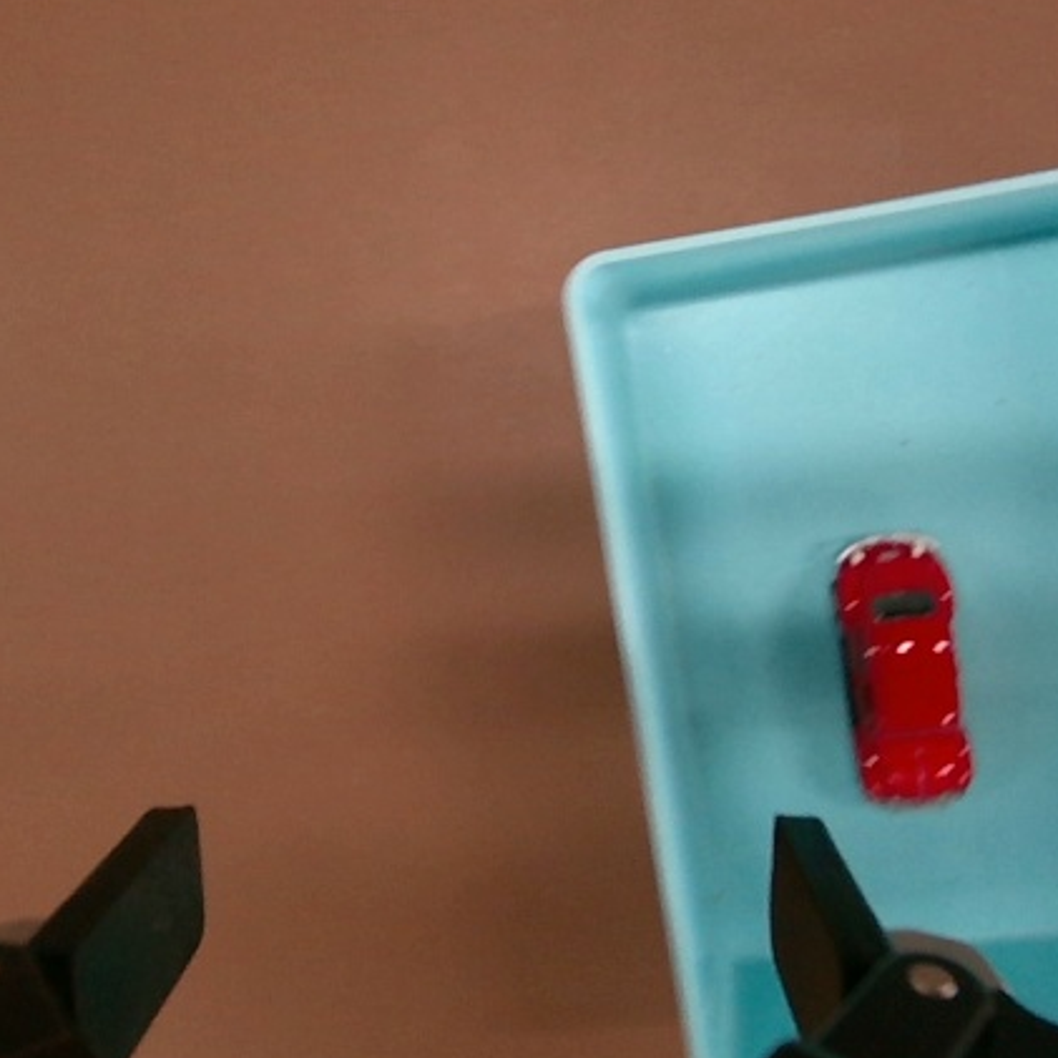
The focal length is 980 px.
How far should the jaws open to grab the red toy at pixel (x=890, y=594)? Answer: 4.1 centimeters
